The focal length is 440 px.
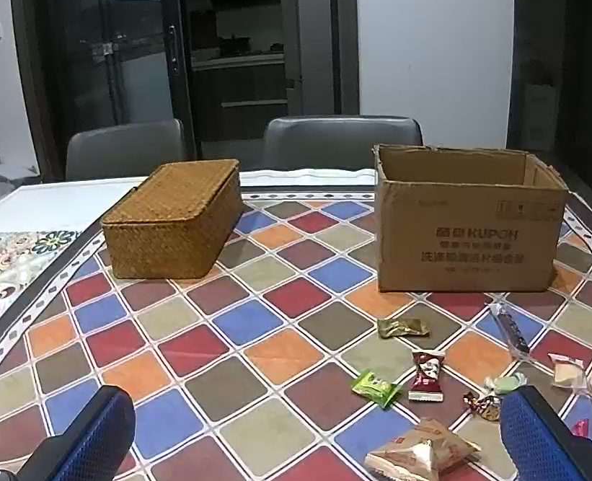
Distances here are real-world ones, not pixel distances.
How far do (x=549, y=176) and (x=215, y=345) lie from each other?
1.544 ft

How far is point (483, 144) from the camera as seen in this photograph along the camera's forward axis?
161.9cm

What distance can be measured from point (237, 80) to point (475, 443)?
3612mm

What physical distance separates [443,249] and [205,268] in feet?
1.070

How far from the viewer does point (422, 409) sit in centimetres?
38.4

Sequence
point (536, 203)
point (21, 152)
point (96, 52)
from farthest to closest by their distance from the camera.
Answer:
point (21, 152)
point (96, 52)
point (536, 203)

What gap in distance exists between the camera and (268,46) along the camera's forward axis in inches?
142.79

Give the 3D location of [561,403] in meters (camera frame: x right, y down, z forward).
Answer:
(0.262, 0.159, 0.361)

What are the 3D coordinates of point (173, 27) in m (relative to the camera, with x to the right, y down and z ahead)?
(-0.517, -0.894, 1.656)

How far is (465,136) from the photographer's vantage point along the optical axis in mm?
1619

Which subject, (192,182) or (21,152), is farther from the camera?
(21,152)

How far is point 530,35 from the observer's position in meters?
3.198

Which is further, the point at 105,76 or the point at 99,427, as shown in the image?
the point at 105,76

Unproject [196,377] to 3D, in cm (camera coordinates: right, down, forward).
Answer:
(-10.6, 14.3, 44.4)

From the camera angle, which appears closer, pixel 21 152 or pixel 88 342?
pixel 88 342

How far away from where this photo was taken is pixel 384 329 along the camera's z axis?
0.483m

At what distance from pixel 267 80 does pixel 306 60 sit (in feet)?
6.069

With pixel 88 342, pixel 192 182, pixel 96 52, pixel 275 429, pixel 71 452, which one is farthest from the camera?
pixel 96 52

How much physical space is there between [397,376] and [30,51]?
2151 mm

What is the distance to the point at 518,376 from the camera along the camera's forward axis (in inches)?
15.38

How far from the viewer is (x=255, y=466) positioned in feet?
1.126

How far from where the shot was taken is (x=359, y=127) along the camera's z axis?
99.3 cm

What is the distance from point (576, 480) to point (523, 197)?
464mm
